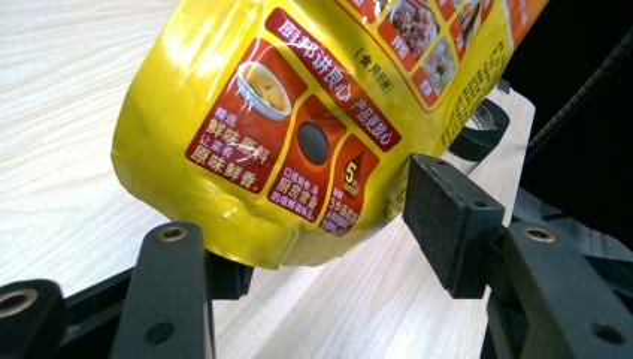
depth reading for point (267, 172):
3.1 inches
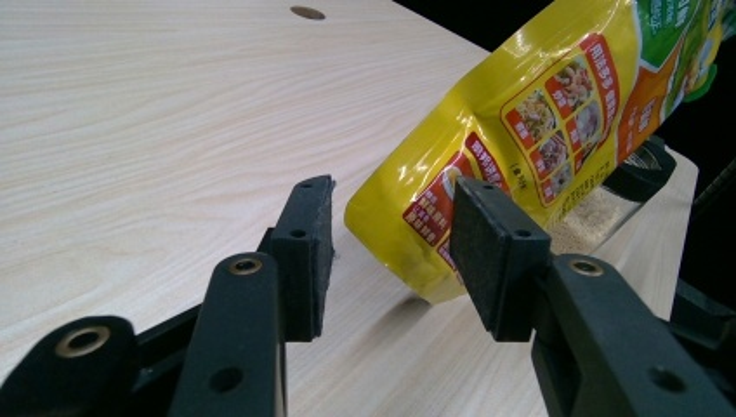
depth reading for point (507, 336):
3.2 inches
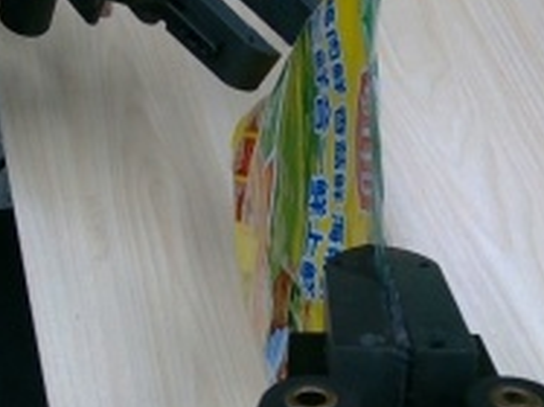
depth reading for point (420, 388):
3.1 inches
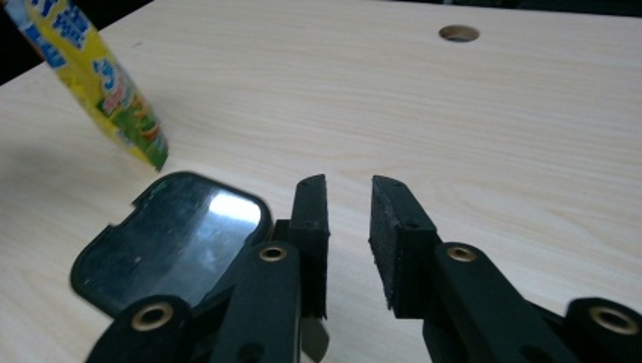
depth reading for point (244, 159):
11.9 inches
